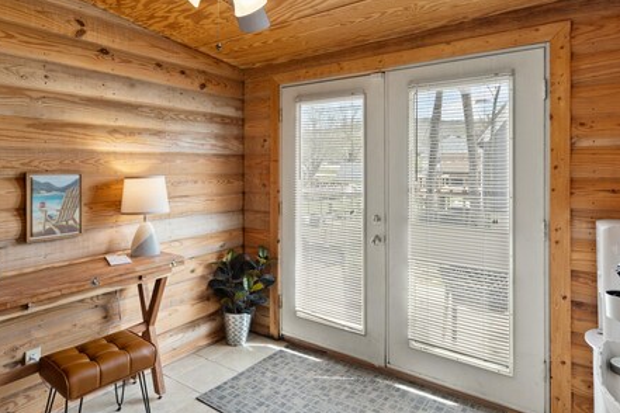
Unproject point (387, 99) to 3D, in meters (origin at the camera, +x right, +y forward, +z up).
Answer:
(0.55, 2.90, 0.76)

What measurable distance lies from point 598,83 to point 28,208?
326 centimetres

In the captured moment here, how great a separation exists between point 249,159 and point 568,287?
261 cm

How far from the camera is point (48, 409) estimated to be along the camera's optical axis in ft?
7.18

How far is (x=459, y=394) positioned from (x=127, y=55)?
10.6ft

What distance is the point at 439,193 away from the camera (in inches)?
106

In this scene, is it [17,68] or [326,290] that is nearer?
[17,68]

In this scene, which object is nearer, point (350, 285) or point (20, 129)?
point (20, 129)

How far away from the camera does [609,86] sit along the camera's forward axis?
2.18m

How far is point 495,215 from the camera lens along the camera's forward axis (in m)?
2.51

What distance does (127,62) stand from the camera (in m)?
2.84

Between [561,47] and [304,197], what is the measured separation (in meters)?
2.00

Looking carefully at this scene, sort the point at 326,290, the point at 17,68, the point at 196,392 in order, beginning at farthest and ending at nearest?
the point at 326,290, the point at 196,392, the point at 17,68

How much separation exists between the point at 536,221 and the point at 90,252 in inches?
110

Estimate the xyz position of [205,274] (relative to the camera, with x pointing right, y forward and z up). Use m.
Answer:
(-0.89, 3.48, -0.58)

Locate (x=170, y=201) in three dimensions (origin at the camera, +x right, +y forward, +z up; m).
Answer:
(-1.08, 3.18, 0.04)

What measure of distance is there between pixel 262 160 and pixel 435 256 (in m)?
1.72

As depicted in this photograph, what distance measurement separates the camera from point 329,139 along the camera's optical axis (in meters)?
3.22

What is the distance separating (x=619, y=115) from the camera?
2.16 metres

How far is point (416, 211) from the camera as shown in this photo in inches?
111

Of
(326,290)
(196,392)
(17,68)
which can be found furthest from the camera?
(326,290)

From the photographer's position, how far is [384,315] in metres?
3.00

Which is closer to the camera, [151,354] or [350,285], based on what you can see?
[151,354]
